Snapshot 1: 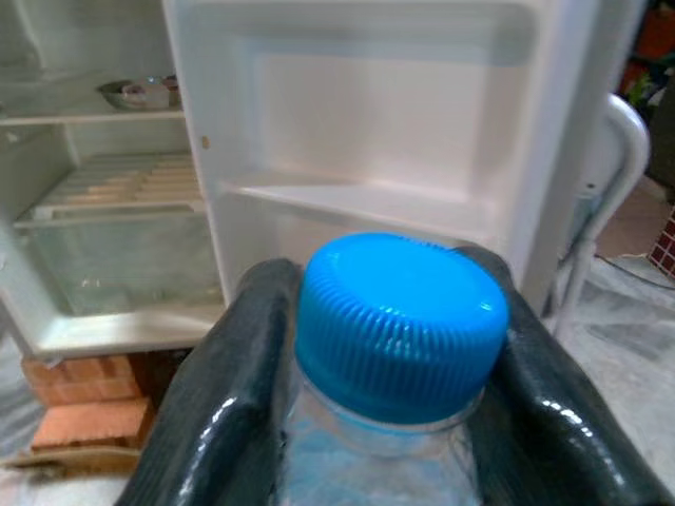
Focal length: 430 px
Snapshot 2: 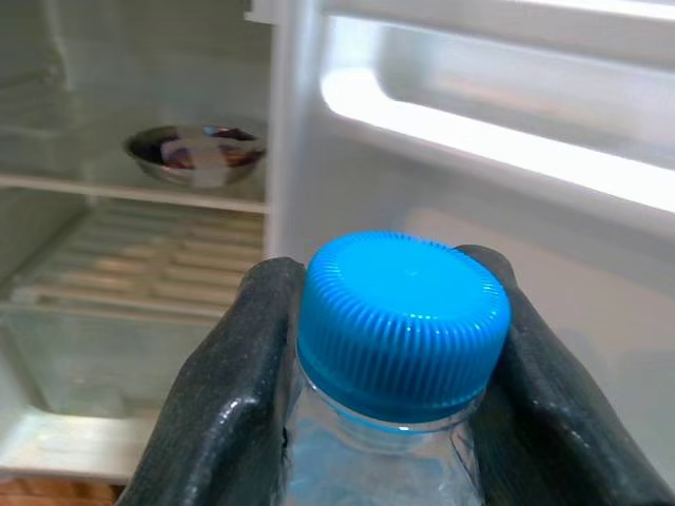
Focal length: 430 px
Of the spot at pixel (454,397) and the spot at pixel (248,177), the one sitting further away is the spot at pixel (248,177).
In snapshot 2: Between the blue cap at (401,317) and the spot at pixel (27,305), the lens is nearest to the blue cap at (401,317).
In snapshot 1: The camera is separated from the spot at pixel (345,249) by seven centimetres.
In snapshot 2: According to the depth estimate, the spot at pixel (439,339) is six centimetres from the camera.
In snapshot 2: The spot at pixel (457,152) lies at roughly sixteen centimetres from the camera.
